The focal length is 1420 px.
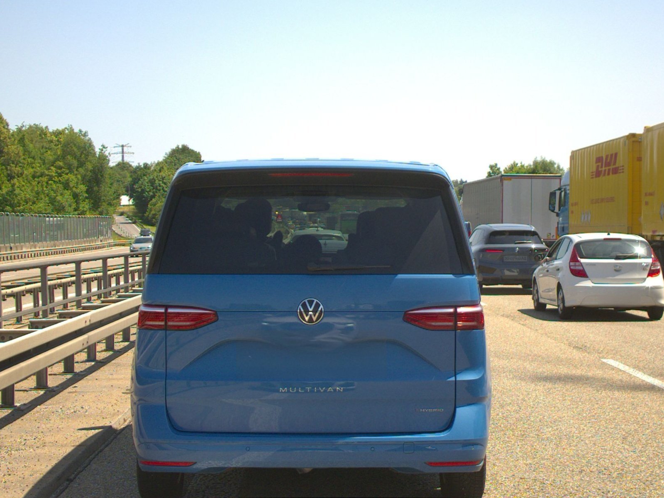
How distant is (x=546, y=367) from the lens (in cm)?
1579

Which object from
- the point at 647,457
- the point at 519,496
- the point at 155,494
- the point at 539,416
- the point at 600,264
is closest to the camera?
the point at 155,494

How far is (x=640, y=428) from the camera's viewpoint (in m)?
10.9

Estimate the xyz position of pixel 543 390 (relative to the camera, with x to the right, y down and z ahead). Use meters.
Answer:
(2.02, 1.34, 13.59)

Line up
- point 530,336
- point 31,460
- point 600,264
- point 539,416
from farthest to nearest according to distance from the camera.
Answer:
point 600,264
point 530,336
point 539,416
point 31,460

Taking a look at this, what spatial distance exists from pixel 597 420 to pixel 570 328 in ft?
36.5

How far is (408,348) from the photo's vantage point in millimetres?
7064

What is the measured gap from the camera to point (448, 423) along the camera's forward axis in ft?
23.2

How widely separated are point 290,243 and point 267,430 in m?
1.75

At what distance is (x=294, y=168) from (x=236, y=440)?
146 centimetres

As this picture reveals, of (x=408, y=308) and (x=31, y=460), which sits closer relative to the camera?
(x=408, y=308)

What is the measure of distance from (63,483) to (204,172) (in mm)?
1956

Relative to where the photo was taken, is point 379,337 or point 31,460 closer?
point 379,337

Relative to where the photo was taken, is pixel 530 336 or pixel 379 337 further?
pixel 530 336

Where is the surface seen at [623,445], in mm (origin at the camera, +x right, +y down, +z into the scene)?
(2061, 1382, 10053)

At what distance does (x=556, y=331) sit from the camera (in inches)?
839

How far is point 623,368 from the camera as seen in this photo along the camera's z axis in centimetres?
1569

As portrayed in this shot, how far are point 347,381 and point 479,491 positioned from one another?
2.80 feet

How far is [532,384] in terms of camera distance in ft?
45.9

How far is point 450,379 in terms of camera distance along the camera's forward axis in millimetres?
7085

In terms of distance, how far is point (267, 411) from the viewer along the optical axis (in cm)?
700

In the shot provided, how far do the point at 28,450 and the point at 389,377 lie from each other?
10.4 feet

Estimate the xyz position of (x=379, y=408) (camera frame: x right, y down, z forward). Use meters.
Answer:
(0.23, 0.78, 7.02)
